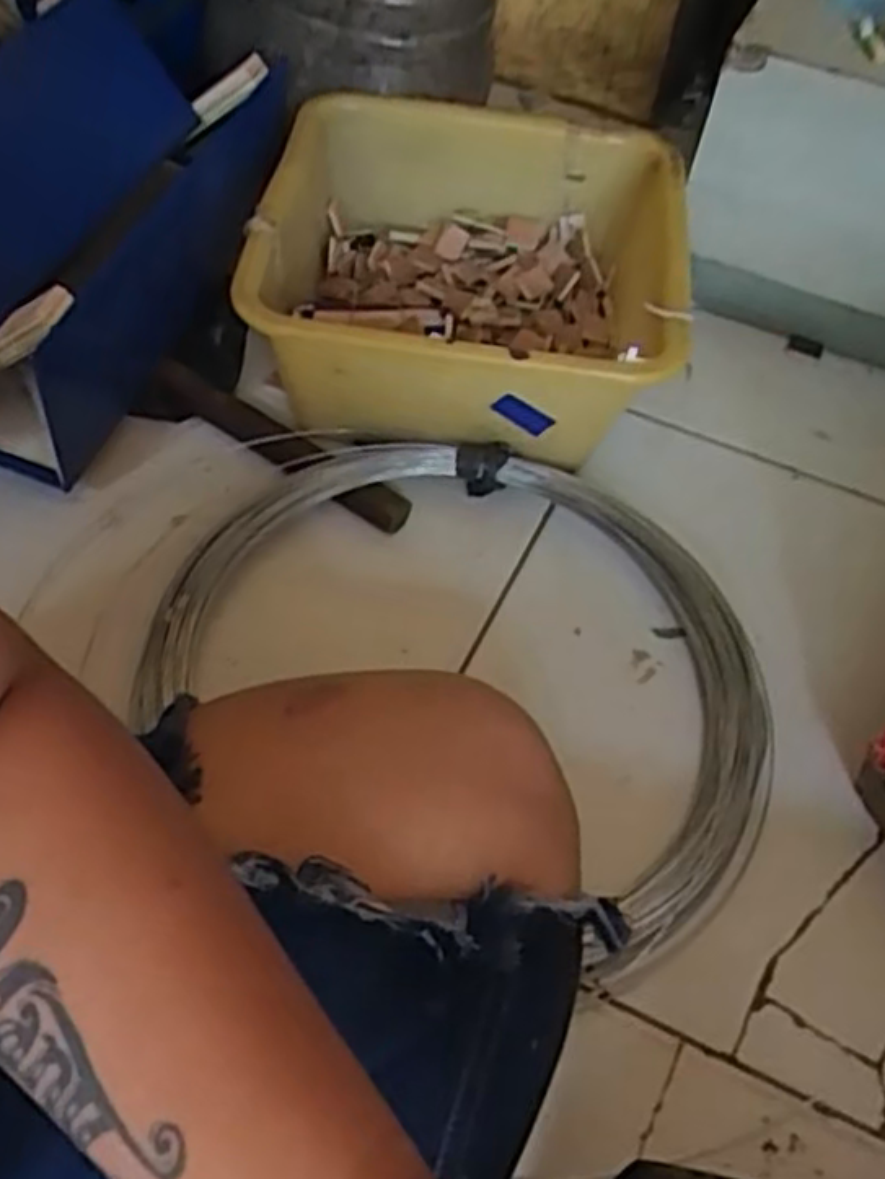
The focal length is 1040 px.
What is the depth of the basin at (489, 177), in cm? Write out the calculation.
Edge pixels: (229, 288), (690, 285)
True span ≈ 31.6 cm
Span in pixels = √((690 − 229)² + (288 − 285)²) = 461 px
Depth = focal length × true span / span in pixels = 1040 × 31.6 / 461 = 71.3 cm
